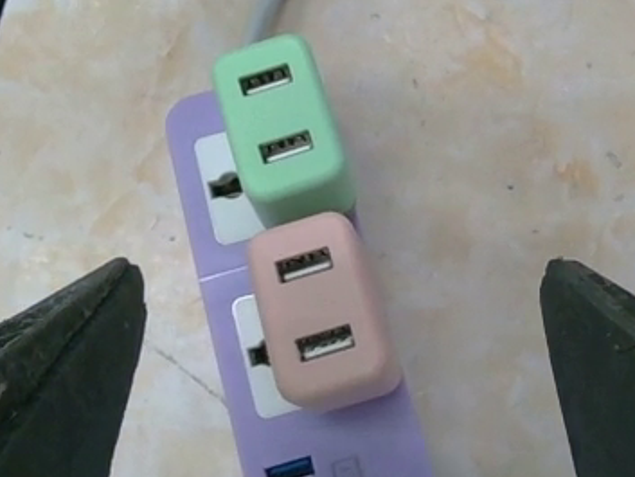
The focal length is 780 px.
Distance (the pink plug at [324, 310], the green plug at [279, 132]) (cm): 4.3
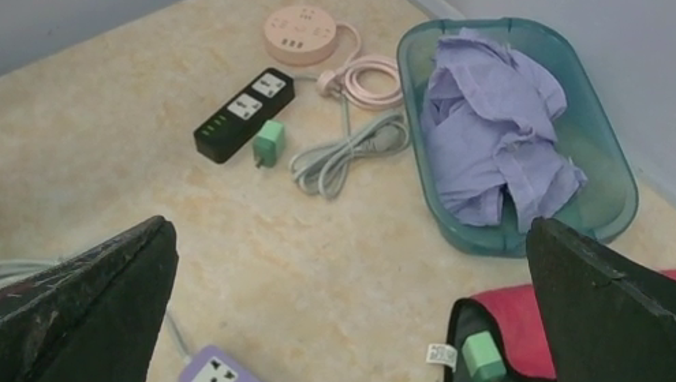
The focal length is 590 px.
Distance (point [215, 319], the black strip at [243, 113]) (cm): 26.9
